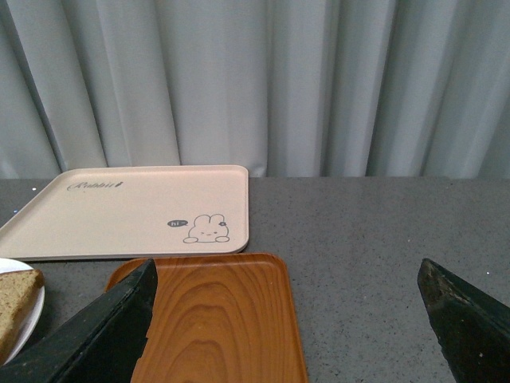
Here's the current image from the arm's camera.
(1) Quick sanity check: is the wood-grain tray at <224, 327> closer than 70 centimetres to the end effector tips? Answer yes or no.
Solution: Yes
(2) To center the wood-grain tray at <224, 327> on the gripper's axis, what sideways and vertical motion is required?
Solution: Left 4.2 centimetres, down 22.7 centimetres
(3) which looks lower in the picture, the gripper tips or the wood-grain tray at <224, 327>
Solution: The wood-grain tray at <224, 327>
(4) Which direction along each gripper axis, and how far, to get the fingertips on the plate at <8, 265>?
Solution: Left 31.9 centimetres, down 20.4 centimetres, forward 22.1 centimetres
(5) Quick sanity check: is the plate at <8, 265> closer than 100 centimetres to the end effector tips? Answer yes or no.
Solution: Yes
